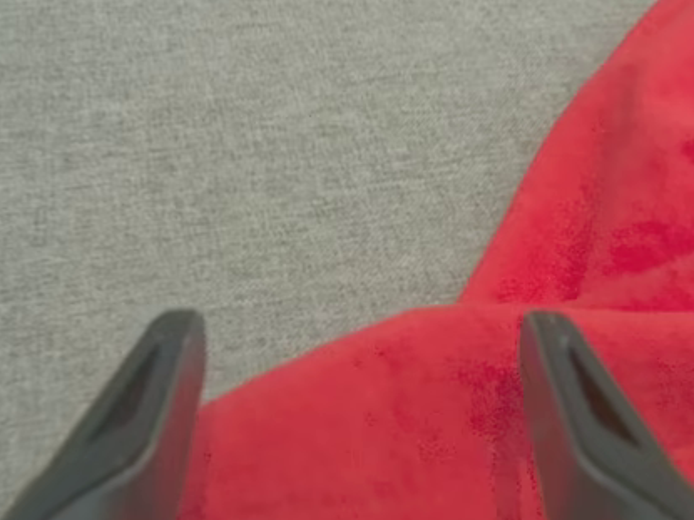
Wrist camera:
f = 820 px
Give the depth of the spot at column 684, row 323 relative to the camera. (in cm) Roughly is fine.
approximately 12cm
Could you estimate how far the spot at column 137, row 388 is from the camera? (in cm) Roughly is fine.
approximately 9cm
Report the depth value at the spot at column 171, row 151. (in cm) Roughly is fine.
approximately 18cm
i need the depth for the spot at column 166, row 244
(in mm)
approximately 160mm
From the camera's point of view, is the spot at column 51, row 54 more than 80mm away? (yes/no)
yes
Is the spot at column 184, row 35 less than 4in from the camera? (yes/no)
no
